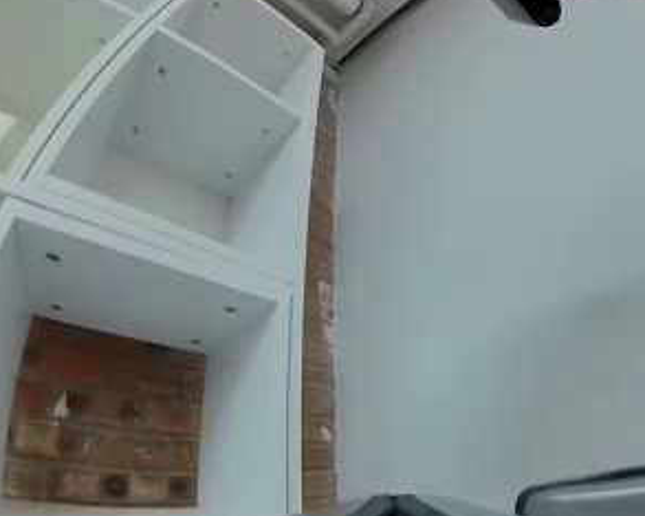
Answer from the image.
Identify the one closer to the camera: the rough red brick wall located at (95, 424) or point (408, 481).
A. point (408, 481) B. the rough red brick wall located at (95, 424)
B.
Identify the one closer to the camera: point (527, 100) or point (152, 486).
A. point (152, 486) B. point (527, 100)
A.
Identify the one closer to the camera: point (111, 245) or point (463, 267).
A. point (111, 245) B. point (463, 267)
A.
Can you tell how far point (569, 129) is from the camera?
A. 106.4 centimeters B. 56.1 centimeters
B.
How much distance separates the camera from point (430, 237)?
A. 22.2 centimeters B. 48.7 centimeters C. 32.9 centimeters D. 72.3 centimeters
D.
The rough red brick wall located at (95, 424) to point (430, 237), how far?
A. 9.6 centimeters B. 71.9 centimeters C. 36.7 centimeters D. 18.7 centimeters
B.
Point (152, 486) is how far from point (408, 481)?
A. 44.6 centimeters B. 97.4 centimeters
A.
